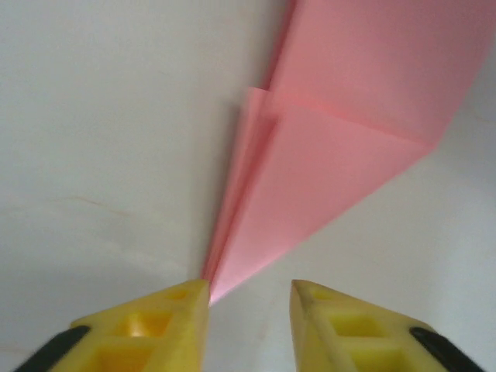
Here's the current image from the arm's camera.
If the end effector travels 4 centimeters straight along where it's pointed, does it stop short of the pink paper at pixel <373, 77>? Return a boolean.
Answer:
true
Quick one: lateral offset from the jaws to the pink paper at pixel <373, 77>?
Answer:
right: 5.2 centimeters
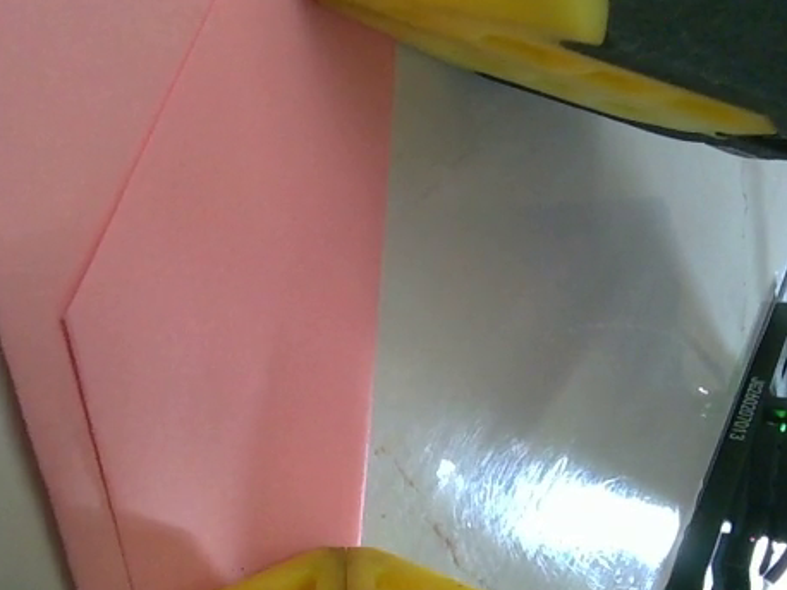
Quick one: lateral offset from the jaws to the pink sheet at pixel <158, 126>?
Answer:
left: 2.1 centimeters
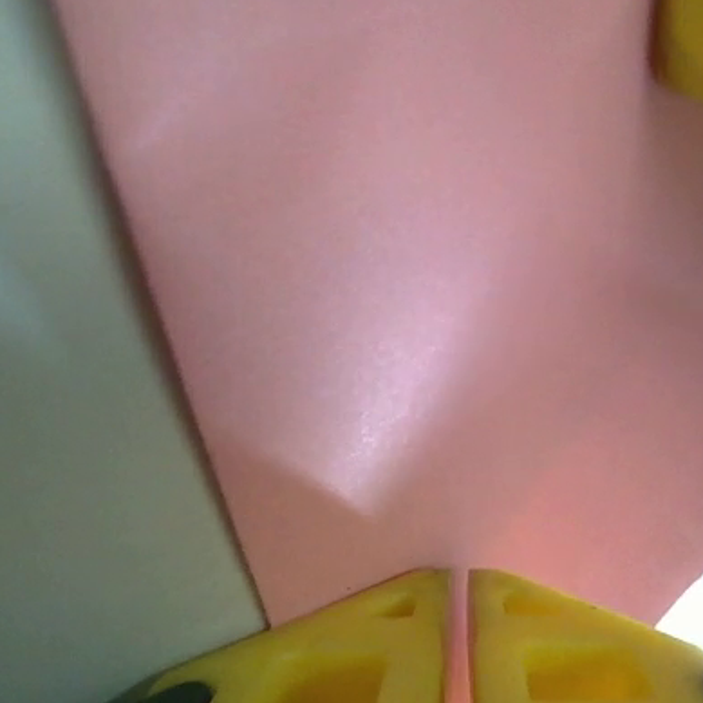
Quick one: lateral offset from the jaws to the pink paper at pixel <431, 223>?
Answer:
left: 0.3 centimeters
